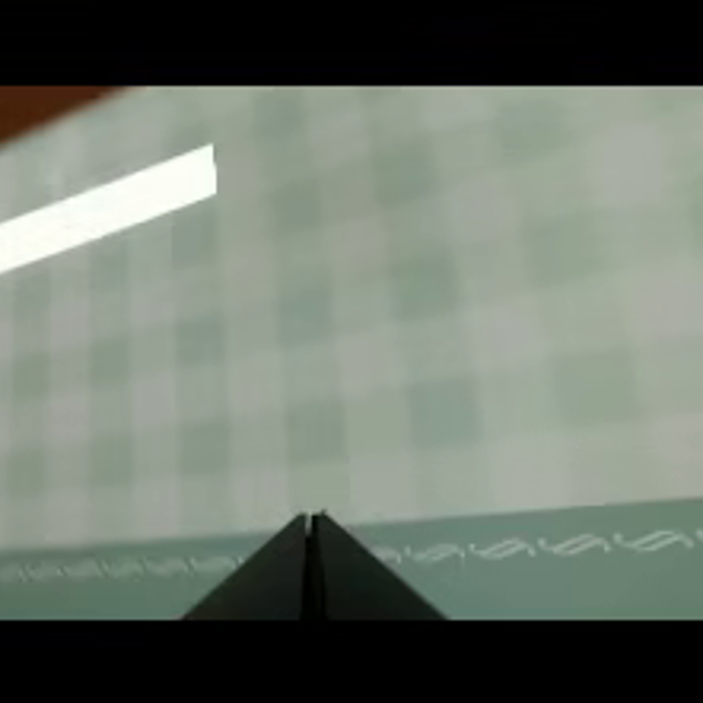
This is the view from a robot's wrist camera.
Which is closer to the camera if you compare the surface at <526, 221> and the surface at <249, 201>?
surface at <526, 221>
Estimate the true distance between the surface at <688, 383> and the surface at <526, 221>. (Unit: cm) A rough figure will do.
12
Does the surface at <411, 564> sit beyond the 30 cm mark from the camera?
yes
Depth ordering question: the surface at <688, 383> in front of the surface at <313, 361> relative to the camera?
yes
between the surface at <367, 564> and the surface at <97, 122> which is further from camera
surface at <97, 122>
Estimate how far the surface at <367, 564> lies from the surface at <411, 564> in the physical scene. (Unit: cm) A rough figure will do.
24
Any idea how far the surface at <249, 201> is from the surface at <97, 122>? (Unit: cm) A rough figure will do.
17
